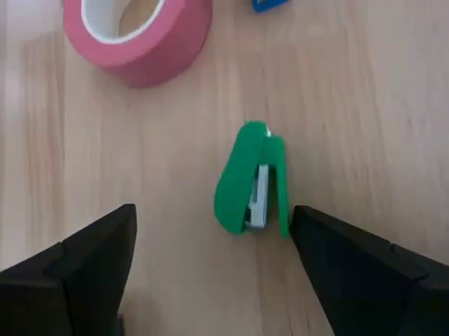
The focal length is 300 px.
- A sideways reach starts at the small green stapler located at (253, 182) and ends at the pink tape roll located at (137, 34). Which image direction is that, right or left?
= left
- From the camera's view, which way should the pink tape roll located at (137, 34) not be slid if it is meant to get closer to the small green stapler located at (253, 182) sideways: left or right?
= left
